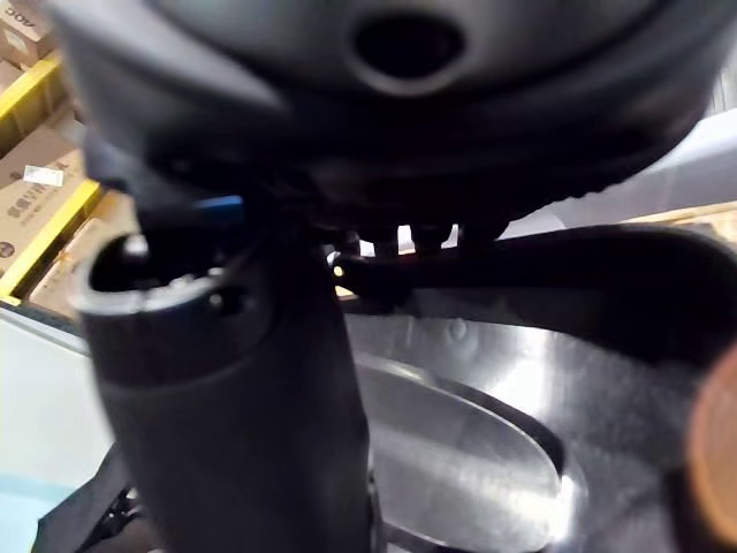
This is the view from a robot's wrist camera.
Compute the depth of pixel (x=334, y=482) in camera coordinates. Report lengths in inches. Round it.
3 inches.
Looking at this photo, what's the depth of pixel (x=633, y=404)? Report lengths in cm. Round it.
11 centimetres.
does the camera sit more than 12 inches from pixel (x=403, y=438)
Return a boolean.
False
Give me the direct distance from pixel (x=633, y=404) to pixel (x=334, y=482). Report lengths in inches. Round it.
4 inches.
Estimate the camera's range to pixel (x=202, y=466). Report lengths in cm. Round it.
5 centimetres.
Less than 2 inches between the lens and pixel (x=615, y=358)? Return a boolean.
False
